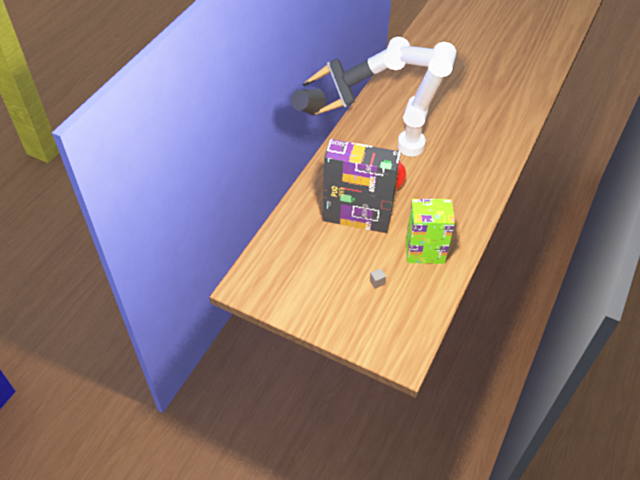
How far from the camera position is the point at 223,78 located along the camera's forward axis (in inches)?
74.24

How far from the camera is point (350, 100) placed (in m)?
1.81

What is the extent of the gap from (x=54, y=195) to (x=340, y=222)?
1.67m

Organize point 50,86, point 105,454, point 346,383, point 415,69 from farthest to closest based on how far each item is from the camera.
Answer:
point 50,86
point 346,383
point 105,454
point 415,69

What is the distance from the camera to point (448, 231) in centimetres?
157.0

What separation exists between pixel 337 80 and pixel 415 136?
0.803 ft

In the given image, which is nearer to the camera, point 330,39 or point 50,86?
point 330,39

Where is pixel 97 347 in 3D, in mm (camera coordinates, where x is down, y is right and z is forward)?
(374, -775, 2502)

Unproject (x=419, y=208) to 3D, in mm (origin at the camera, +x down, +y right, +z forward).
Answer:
(-69, 218, 1571)

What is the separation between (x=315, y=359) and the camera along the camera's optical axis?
2482 mm

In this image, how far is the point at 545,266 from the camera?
107.90 inches

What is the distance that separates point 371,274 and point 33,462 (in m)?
1.35

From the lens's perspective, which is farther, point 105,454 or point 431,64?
point 105,454

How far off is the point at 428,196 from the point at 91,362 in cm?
135.7

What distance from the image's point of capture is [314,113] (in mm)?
1865

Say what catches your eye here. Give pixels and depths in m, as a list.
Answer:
- cup [308, 100]: 1.831 m
- block [377, 278]: 1.596 m

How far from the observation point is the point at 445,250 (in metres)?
1.62

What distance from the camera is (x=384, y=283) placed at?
63.77 inches
